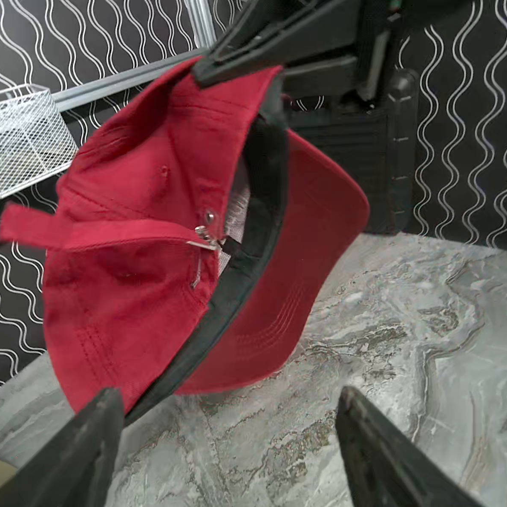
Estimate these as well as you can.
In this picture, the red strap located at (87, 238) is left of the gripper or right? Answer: left
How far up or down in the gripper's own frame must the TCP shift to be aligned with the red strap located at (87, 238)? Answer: 0.020m up
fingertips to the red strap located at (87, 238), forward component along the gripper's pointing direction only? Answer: 0.075m
